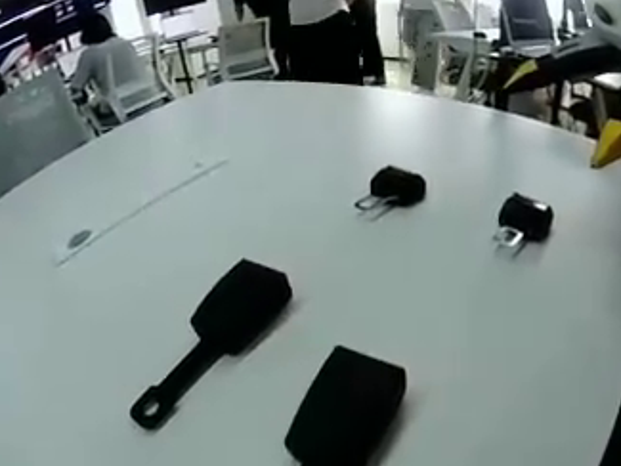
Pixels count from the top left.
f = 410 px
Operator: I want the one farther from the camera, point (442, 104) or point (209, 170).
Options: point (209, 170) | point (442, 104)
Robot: point (442, 104)
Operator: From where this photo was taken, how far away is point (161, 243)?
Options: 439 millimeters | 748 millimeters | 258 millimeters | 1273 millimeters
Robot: 439 millimeters
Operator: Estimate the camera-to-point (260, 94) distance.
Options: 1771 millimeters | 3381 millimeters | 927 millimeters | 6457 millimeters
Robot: 927 millimeters
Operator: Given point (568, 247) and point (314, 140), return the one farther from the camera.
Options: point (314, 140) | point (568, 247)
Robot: point (314, 140)
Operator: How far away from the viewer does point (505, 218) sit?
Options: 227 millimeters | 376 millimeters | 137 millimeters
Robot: 376 millimeters
